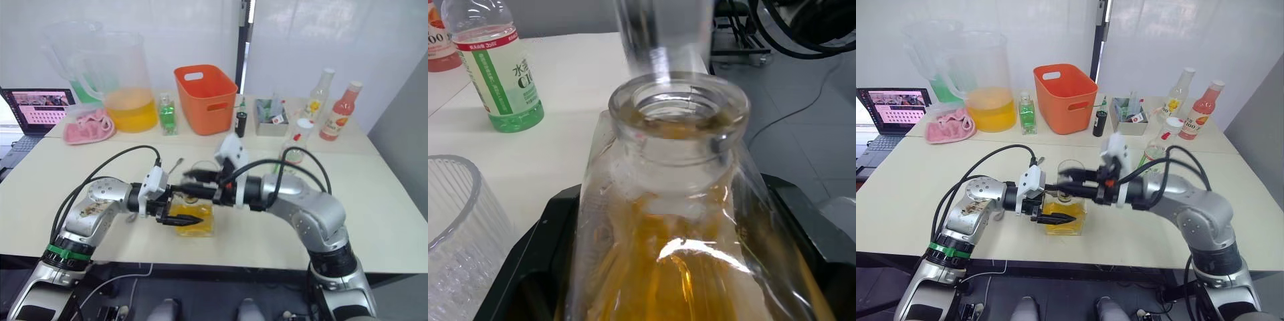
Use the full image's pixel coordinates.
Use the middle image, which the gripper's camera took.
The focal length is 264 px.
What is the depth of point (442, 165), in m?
0.127
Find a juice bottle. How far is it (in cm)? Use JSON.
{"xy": [495, 67], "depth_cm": 26.8}
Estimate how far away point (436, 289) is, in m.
0.095
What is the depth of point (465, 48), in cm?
25.7
